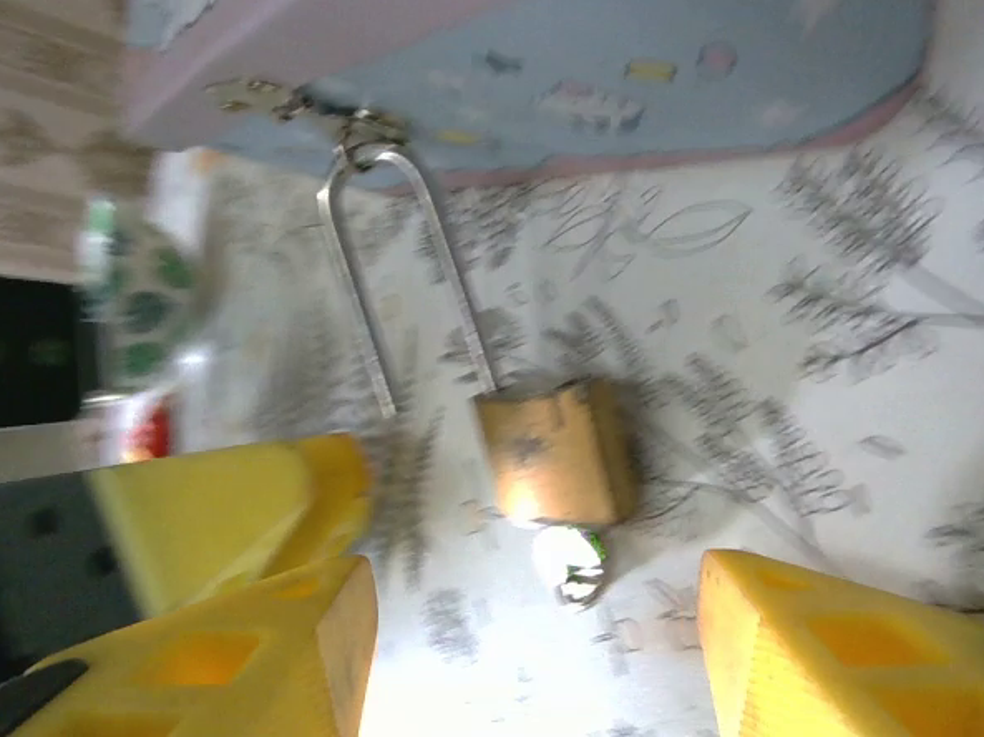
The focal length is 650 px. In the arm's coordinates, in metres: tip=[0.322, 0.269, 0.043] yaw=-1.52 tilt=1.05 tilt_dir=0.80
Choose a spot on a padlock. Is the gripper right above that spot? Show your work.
Padlock: at (555, 450)
Going straight down, the gripper lands at: (669, 568)
Offset right in the picture ≈ -0.010 m
Offset up in the picture ≈ 0.021 m
Picture right, in the arm's axes = (cos(yaw), sin(yaw)) = (cos(-1.52), sin(-1.52)) = (0.051, -0.999)
Picture up, in the arm's axes = (-sin(yaw), cos(yaw)) = (0.999, 0.051)
Move = offset right · picture right + offset up · picture up = -0.010 · (0.051, -0.999) + 0.021 · (0.999, 0.051) = (0.020, 0.011) m
Target = tip + move = (0.322, 0.269) + (0.020, 0.011) = (0.342, 0.280) m
Length of the move = √(0.020² + 0.011²) = 0.023 m
Lined up (within 0.02 m)? 0.023 ≥ 0.02, so no
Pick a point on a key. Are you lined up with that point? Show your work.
Key: at (566, 563)
Going straight down, the gripper lands at: (669, 568)
Offset right in the picture ≈ -0.024 m
Offset up in the picture ≈ -0.001 m
Picture right, in the arm's axes = (cos(yaw), sin(yaw)) = (cos(-1.52), sin(-1.52)) = (0.051, -0.999)
Picture up, in the arm's axes = (-sin(yaw), cos(yaw)) = (0.999, 0.051)
Move = offset right · picture right + offset up · picture up = -0.024 · (0.051, -0.999) + (-0.001) · (0.999, 0.051) = (-0.002, 0.024) m
Target = tip + move = (0.322, 0.269) + (-0.002, 0.024) = (0.320, 0.293) m
Length of the move = √((-0.002)² + 0.024²) = 0.024 m
Lined up (within 0.02 m)? 0.024 ≥ 0.02, so no
